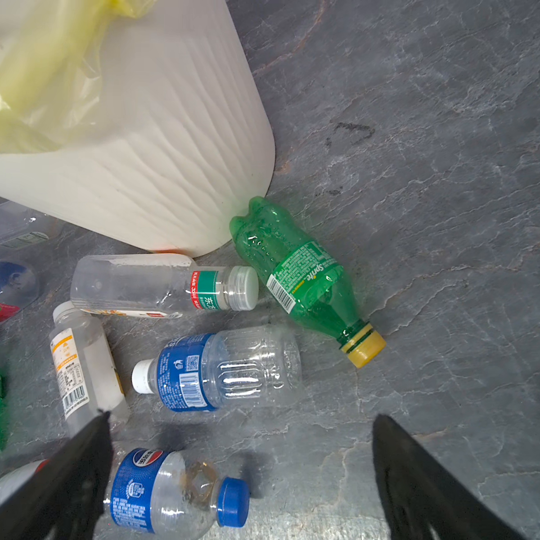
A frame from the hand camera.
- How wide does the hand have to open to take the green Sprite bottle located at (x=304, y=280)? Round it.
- Approx. 6 centimetres.
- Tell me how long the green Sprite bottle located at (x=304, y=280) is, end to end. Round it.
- Approx. 16 centimetres.
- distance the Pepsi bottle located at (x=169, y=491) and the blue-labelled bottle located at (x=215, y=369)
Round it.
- Approx. 10 centimetres.
